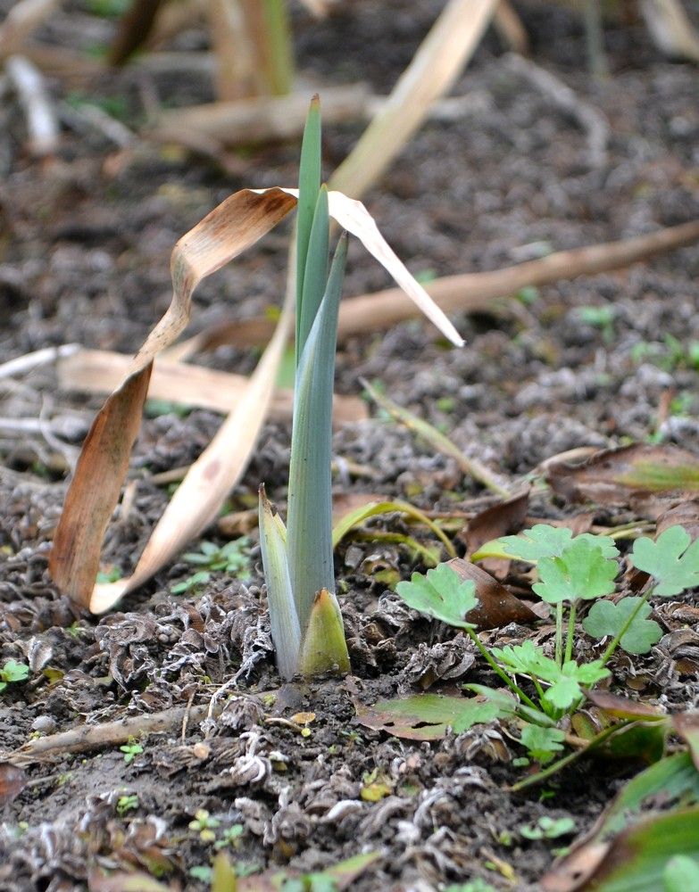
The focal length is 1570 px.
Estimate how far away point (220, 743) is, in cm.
50.0
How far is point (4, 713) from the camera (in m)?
0.54
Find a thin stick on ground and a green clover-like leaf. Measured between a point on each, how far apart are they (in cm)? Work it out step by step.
Thin stick on ground: pixel (110, 732), depth ≈ 51.5 cm
Green clover-like leaf: pixel (552, 542), depth ≈ 50.6 cm
Offset across the image ≈ 15.7 cm
Depth offset = 51.5 − 50.6 = 0.9 cm
Total distance = √(offset across the image² + depth offset²) = √(15.7² + 0.9²) = 15.7 cm
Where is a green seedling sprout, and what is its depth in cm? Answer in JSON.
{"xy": [309, 445], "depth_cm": 50.5}
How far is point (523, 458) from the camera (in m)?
0.69
